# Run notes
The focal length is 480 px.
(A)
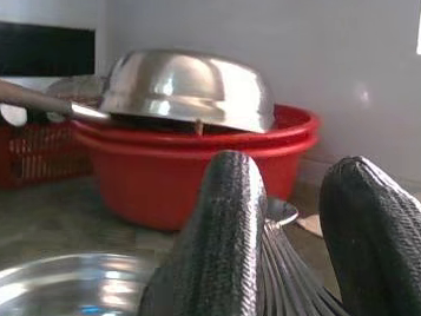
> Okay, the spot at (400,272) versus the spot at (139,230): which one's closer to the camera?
spot at (400,272)
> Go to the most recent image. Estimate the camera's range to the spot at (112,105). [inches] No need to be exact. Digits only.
19
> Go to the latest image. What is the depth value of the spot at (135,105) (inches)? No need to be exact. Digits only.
19
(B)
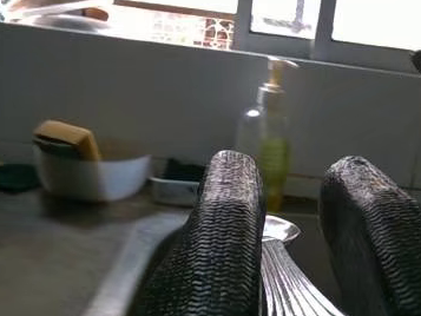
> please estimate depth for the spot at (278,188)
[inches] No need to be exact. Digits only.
24
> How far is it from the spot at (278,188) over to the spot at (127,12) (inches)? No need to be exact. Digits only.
17
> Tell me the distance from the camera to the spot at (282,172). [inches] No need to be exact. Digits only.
23
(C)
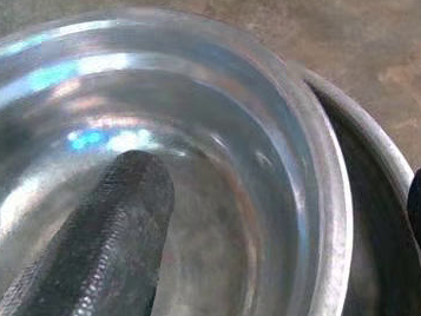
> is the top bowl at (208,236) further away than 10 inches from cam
no
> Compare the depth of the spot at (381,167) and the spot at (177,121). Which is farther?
spot at (177,121)
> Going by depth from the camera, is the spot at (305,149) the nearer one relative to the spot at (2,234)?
yes
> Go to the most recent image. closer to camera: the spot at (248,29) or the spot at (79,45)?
spot at (79,45)
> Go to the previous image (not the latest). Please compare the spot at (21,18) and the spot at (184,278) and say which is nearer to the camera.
spot at (184,278)
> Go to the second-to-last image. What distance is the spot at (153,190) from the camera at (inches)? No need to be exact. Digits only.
25
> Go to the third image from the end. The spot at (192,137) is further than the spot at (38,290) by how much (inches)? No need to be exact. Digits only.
5
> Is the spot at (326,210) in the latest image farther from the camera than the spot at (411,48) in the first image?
no
